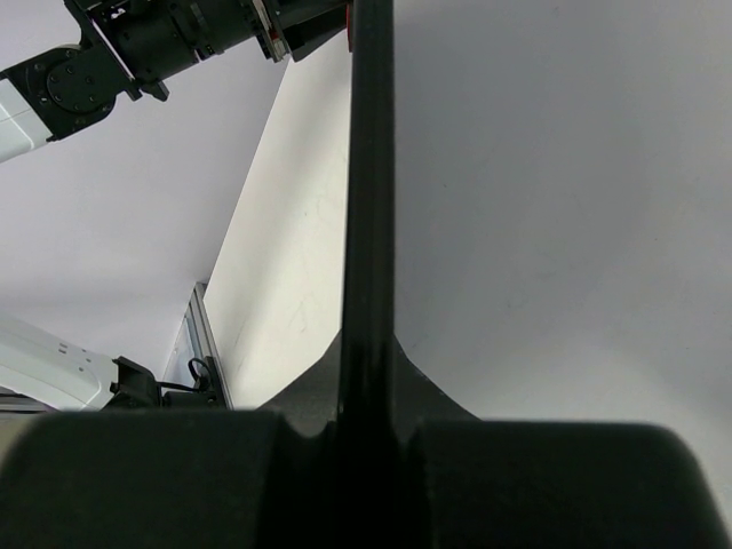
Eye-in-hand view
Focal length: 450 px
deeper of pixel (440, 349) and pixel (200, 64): pixel (200, 64)
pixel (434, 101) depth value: 35.3 cm
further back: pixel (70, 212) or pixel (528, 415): pixel (70, 212)
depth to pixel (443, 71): 35.2 cm
